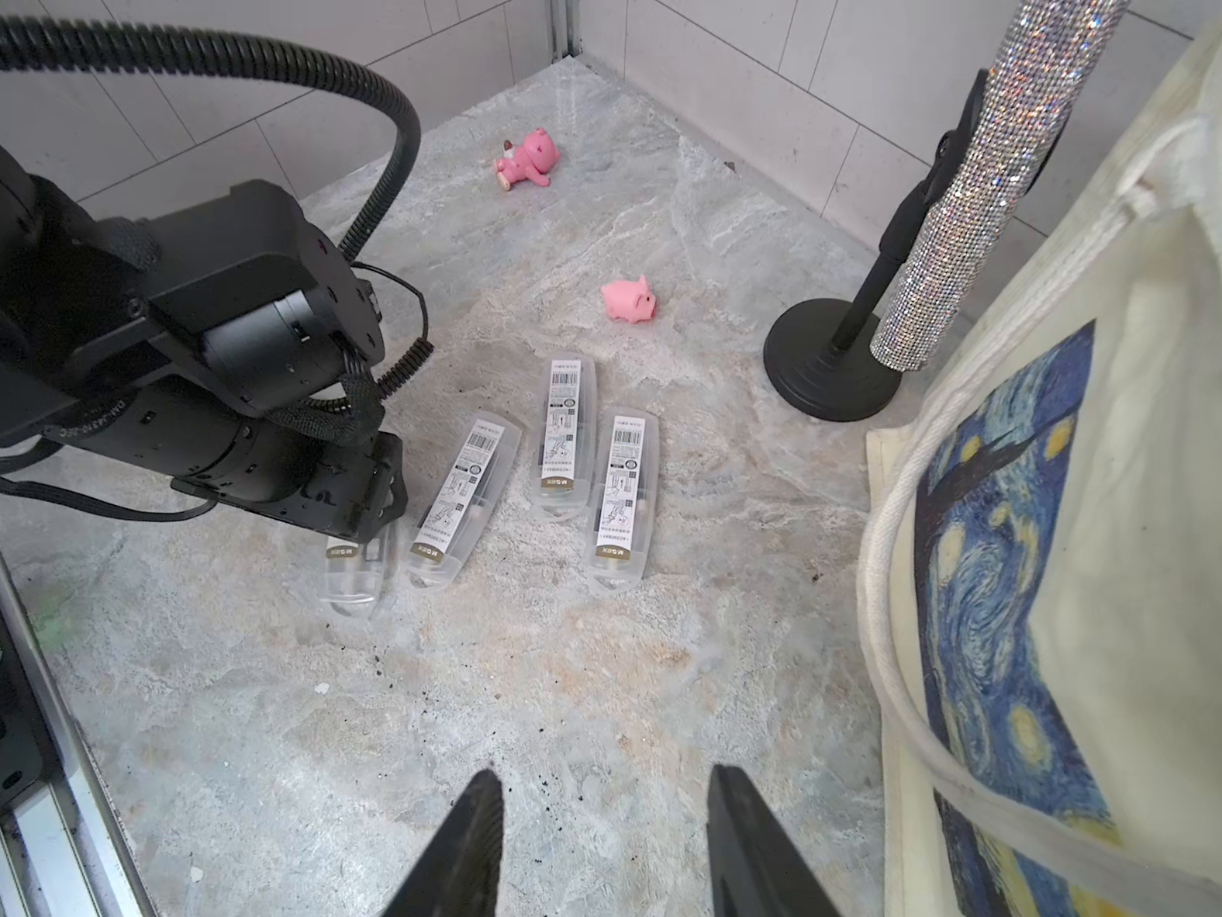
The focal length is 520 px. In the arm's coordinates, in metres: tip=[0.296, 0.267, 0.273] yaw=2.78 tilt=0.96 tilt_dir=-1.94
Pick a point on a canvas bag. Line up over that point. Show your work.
Canvas bag: pixel (1113, 618)
Where the gripper would land: (604, 794)
Offset right in the image ≈ 0.144 m
Offset up in the image ≈ 0.041 m
Image right, in the arm's axes = (cos(yaw), sin(yaw)) = (cos(2.78), sin(2.78)) = (-0.935, 0.354)
Image up, in the arm's axes = (-sin(yaw), cos(yaw)) = (-0.354, -0.935)
Move = offset right × image right + offset up × image up = 0.144 × (-0.935, 0.354) + 0.041 × (-0.354, -0.935) = (-0.149, 0.013) m
Goal = tip + move = (0.296, 0.267) + (-0.149, 0.013) = (0.147, 0.280) m
Length of the move = √((-0.149)² + 0.013²) = 0.150 m
Lined up already (within 0.02 m)? 0.150 ≥ 0.02, so no
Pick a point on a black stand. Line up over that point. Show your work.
Black stand: pixel (834, 382)
Where the gripper would land: (604, 794)
Offset right in the image ≈ 0.185 m
Offset up in the image ≈ 0.279 m
Image right, in the arm's axes = (cos(yaw), sin(yaw)) = (cos(2.78), sin(2.78)) = (-0.935, 0.354)
Image up, in the arm's axes = (-sin(yaw), cos(yaw)) = (-0.354, -0.935)
Move = offset right × image right + offset up × image up = 0.185 × (-0.935, 0.354) + 0.279 × (-0.354, -0.935) = (-0.272, -0.195) m
Goal = tip + move = (0.296, 0.267) + (-0.272, -0.195) = (0.024, 0.072) m
Length of the move = √((-0.272)² + (-0.195)²) = 0.335 m
Lined up already (within 0.02 m)? 0.335 ≥ 0.02, so no
